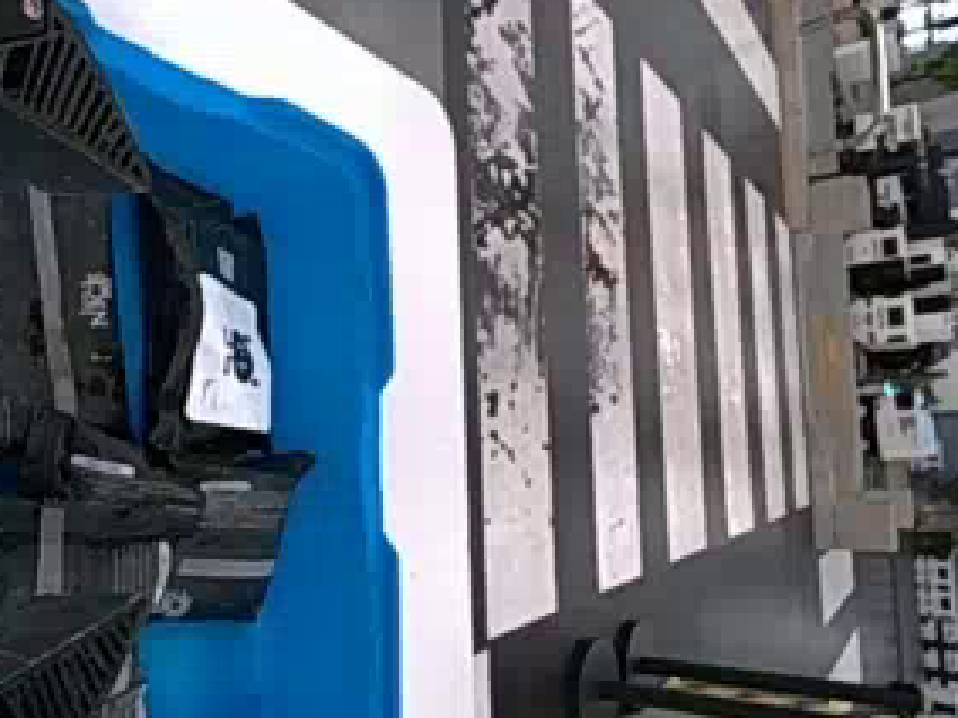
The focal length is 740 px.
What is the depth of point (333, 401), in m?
0.36
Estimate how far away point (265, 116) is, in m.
0.32
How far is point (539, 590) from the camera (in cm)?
218.2
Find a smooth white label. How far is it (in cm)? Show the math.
Location: (228, 401)
Opposite edges: (226, 425), (241, 300)
Span in the image = sqrt((241 - 226)**2 + (425 - 300)**2) = 126 px
True span ~ 6.0 cm
Depth = focal length * true span / span in the image = 740 * 6.0 / 126 = 35.2 cm
